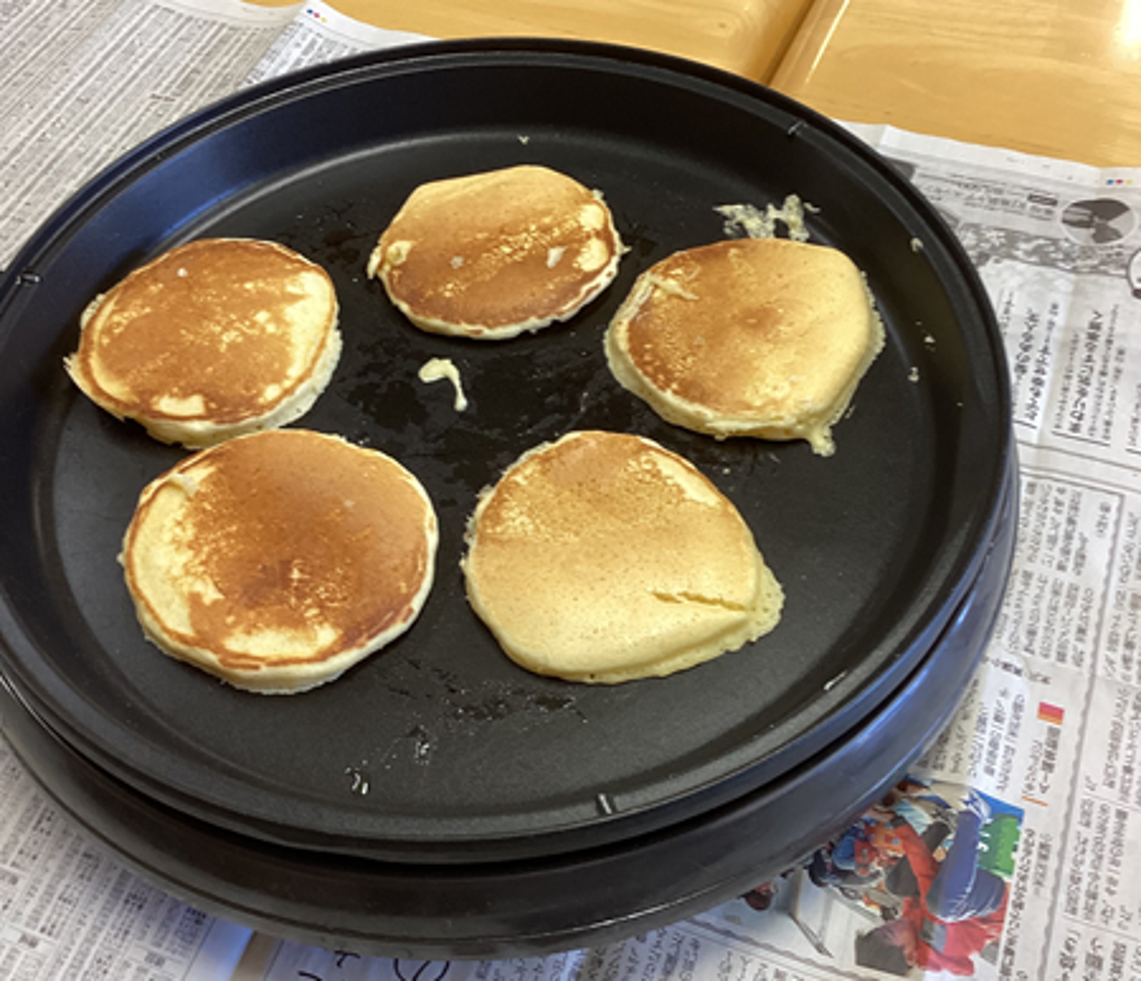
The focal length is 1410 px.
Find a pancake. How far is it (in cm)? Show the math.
Location: (614, 564)
Endpoints: (467, 533), (782, 596)
Size in pixels = √((782 − 467)² + (596 − 533)²) = 321 px
Real size ≈ 11.3 cm
Distance from the camera = focal length × real size ÷ size in pixels = 1410 × 11.3 ÷ 321 = 49.6 cm
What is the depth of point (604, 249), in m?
0.584
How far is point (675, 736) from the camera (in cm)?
46.7
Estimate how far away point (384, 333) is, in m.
0.575
